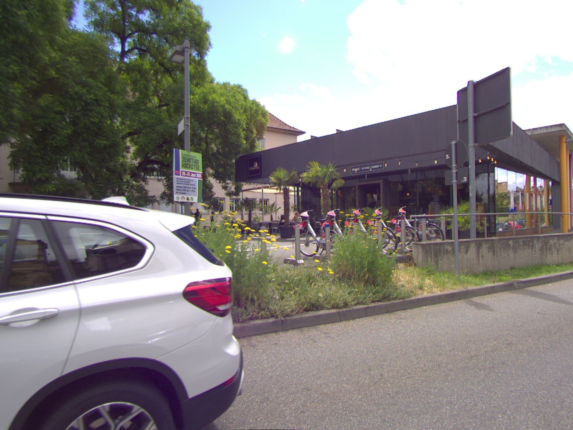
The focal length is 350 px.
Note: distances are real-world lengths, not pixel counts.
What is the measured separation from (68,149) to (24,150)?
120 cm

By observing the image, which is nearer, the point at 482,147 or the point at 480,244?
the point at 480,244

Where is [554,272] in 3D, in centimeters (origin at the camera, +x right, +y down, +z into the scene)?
(683, 142, 932)

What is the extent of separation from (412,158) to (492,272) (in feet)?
27.9

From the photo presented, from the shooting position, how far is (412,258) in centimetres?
867

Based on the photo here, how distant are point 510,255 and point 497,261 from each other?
65cm

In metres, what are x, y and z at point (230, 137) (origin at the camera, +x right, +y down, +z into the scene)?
(-2.43, -3.23, 15.23)

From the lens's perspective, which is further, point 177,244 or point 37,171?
point 37,171

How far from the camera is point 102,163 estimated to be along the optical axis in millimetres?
16611

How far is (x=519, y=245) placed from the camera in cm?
1088

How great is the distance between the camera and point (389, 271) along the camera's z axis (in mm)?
6709

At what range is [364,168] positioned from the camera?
18483 millimetres

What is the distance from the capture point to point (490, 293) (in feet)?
23.6

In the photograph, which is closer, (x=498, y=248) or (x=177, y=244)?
(x=177, y=244)

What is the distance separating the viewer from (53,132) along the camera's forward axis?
10636 mm

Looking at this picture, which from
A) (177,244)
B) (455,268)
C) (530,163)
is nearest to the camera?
(177,244)

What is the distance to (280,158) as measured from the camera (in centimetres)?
1776

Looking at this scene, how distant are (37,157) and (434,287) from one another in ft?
38.2

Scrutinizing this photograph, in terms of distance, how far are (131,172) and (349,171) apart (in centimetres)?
1151

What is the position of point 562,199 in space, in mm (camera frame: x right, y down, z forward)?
(17343, -958, 23050)

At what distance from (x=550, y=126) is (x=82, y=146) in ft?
79.1

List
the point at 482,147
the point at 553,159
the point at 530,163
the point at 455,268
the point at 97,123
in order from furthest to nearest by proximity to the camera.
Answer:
1. the point at 553,159
2. the point at 530,163
3. the point at 482,147
4. the point at 97,123
5. the point at 455,268

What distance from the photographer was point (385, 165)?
17645 millimetres
